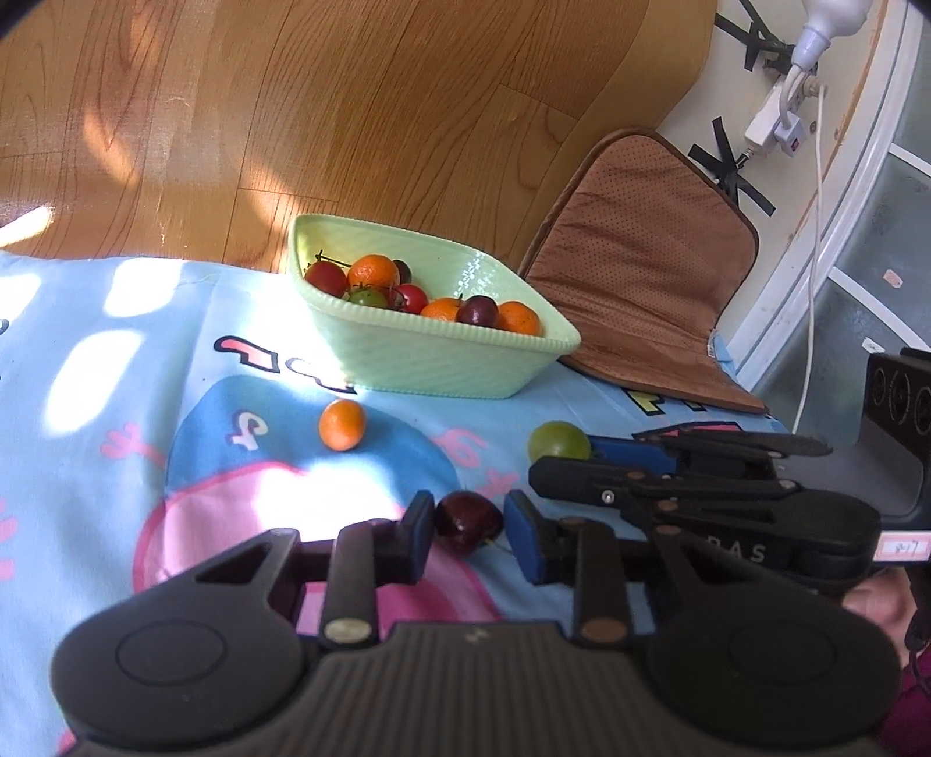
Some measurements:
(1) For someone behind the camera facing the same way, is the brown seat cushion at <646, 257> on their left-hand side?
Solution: No
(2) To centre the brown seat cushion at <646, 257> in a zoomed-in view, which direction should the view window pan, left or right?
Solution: Right
